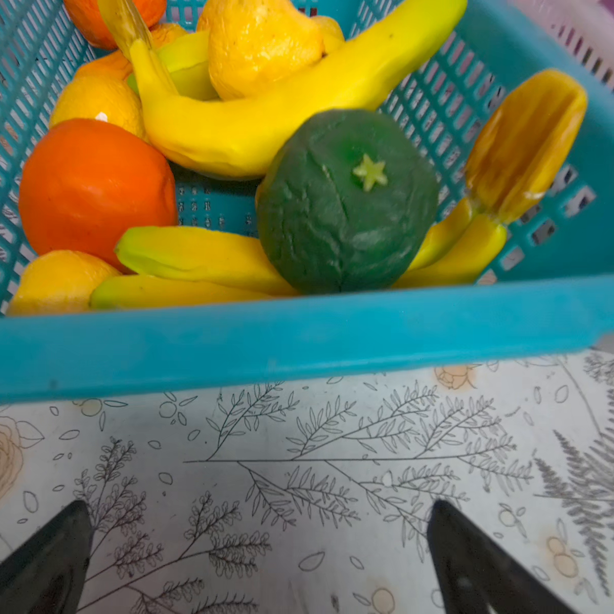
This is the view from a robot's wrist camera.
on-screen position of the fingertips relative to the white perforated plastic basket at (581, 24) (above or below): below
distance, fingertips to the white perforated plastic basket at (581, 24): 10 in
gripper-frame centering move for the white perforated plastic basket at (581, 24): right: 6 in / up: 5 in
